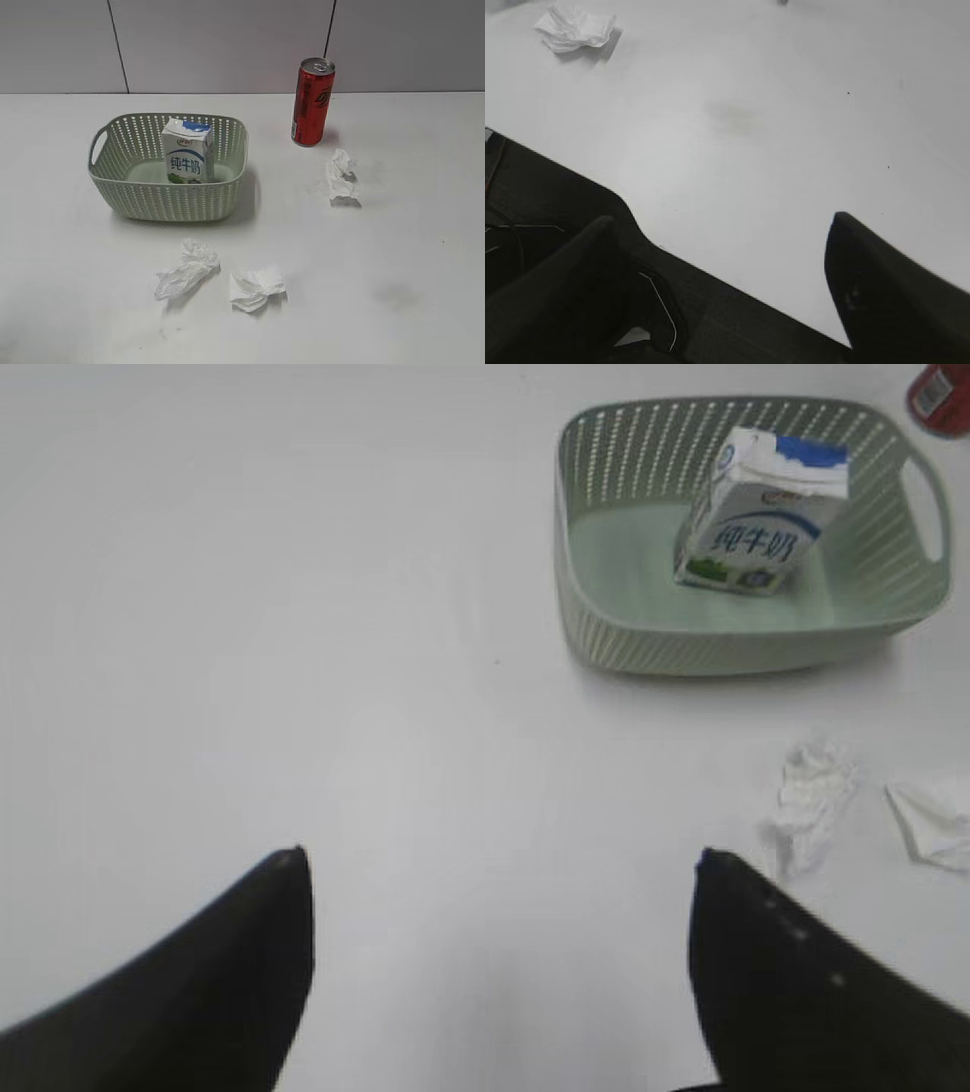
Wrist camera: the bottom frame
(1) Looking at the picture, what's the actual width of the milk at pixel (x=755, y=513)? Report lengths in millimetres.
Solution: 72 millimetres
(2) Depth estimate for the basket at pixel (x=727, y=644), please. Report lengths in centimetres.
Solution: 40.4 centimetres
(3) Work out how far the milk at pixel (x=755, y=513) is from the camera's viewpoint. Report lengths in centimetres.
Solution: 41.8 centimetres
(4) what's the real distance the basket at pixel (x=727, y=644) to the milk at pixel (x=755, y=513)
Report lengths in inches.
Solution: 3.1 inches
